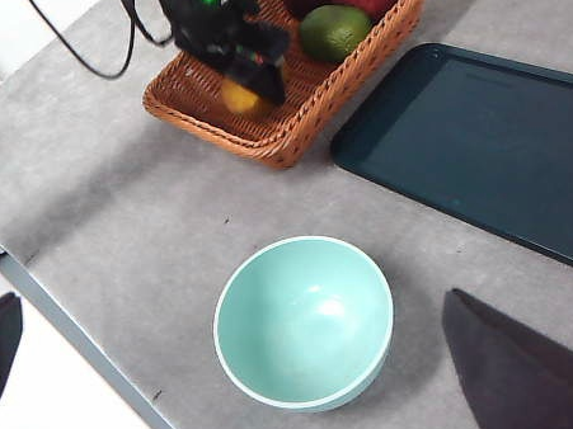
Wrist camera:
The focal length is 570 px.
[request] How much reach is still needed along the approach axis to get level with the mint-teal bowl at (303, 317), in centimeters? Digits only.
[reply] 25.2
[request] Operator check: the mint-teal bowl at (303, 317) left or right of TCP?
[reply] right
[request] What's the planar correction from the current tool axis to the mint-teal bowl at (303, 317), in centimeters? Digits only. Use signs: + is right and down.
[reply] 5.2, 18.4
